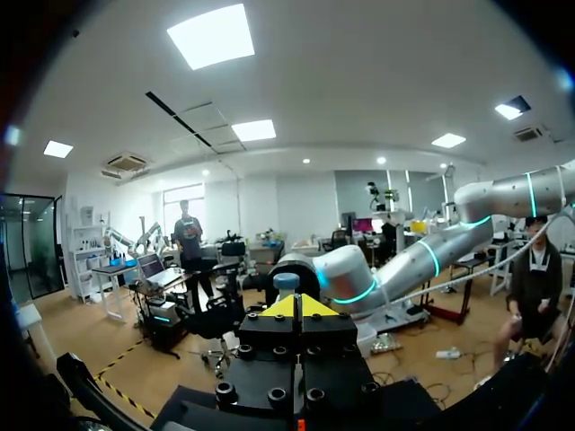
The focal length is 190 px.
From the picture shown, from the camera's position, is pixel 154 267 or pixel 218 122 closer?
pixel 154 267

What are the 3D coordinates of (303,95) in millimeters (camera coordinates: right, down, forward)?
(77, -1502, 1850)

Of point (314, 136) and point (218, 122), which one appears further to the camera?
point (314, 136)

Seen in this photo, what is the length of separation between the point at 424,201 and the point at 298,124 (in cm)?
472.9

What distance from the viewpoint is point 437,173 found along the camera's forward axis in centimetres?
485.1

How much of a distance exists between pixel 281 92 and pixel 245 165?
2389mm

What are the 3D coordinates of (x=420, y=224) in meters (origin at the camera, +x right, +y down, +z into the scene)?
(2.787, 0.004, 3.636)

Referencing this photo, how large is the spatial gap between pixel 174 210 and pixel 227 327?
495.5cm

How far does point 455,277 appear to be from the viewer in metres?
2.419

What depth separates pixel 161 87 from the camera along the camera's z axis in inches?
44.76

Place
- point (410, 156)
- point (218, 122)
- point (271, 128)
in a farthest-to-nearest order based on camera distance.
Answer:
1. point (410, 156)
2. point (271, 128)
3. point (218, 122)

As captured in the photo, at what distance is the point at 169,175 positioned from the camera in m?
3.564

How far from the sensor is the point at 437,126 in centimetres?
227.4

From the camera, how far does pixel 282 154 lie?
356.0cm

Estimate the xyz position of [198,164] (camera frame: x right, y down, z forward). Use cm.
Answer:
(-198.6, -121.3, 335.5)

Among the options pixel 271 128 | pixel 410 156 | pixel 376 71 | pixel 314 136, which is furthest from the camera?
pixel 410 156

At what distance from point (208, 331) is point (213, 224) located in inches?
158.79

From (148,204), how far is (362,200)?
20.805ft

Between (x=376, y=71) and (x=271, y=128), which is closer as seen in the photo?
(x=376, y=71)

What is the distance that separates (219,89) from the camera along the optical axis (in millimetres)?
1497

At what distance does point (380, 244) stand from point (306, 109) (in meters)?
3.314

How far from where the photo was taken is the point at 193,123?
6.665 ft

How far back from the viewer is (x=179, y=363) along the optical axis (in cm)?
116.5
